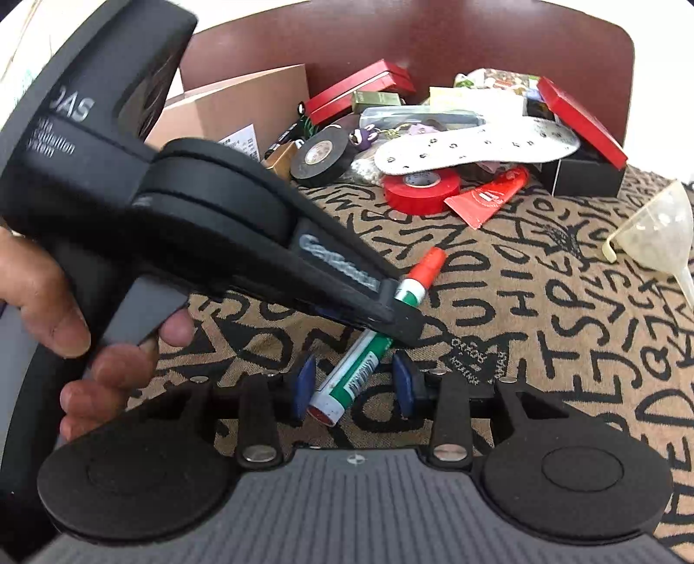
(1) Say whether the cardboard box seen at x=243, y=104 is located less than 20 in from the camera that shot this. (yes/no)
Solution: Yes.
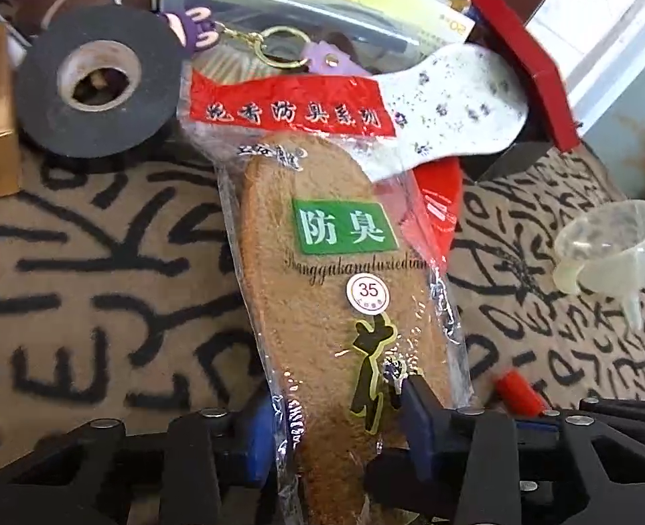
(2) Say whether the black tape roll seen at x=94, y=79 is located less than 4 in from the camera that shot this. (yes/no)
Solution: No.
